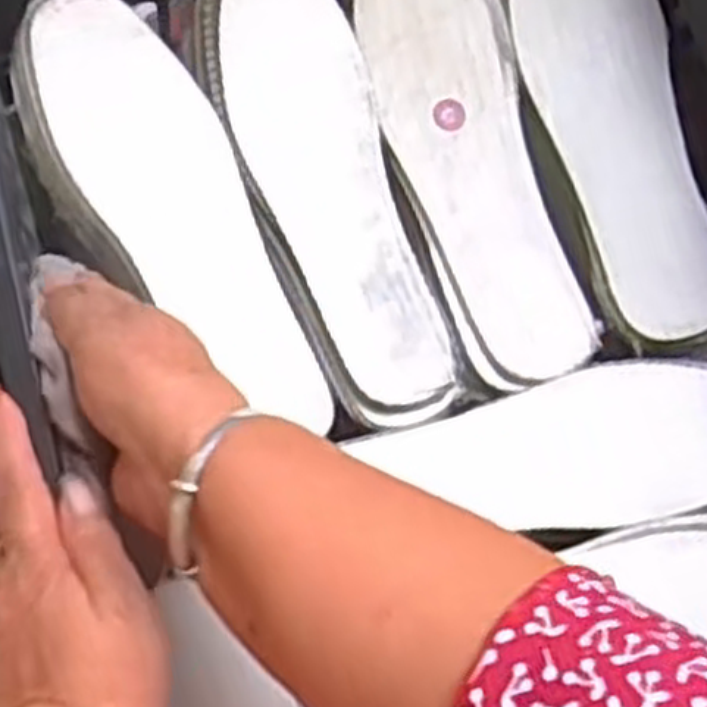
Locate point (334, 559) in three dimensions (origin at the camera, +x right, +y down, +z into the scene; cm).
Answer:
(-0.6, 6.0, 33.6)

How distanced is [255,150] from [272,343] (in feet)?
0.299

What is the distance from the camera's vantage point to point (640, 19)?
0.543 meters

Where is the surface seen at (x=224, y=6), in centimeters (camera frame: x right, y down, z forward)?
(-6.1, -16.4, 52.3)

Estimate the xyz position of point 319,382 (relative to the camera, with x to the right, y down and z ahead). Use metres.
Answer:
(-0.015, 0.013, 0.507)

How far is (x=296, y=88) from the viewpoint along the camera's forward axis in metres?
0.527

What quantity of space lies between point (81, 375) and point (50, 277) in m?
0.070

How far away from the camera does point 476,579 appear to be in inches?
12.77

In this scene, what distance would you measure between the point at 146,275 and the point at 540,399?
188 mm

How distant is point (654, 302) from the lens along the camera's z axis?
1.732 feet

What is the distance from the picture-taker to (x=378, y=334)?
512 millimetres

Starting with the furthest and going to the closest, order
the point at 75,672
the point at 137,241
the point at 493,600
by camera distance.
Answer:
1. the point at 137,241
2. the point at 75,672
3. the point at 493,600

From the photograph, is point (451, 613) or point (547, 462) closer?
point (451, 613)

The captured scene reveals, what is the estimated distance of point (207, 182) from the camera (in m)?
0.520

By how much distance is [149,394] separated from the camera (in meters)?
0.388

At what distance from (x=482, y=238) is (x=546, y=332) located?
0.053 metres

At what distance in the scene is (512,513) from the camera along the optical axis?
0.514m

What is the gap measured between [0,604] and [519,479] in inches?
9.27

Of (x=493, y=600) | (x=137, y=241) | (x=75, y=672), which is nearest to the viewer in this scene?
(x=493, y=600)

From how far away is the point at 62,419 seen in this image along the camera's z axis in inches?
16.66

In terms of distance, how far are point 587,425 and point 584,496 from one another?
0.103 feet

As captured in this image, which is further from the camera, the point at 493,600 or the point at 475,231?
the point at 475,231

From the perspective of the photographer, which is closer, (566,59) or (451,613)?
(451,613)
